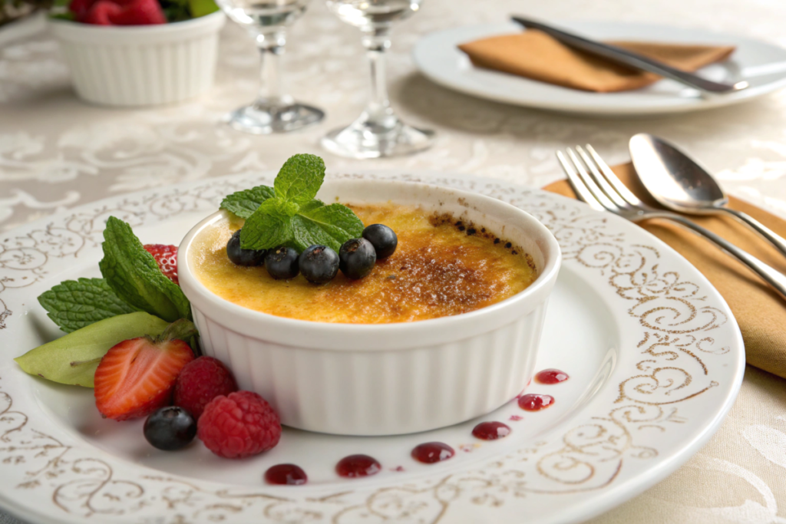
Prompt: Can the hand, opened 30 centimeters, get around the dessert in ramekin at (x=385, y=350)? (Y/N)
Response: Y

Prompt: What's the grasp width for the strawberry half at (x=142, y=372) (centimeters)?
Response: About 2.6 centimeters, judging by the image.

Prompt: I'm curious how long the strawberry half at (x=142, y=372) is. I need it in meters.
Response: About 0.041 meters.

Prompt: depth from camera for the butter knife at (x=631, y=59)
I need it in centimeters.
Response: Looks like 63.5 centimeters.

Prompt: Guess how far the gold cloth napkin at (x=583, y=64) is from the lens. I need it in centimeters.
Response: About 64.9 centimeters.

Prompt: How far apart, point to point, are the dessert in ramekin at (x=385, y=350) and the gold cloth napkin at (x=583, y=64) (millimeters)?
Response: About 346 millimeters, straight-line.

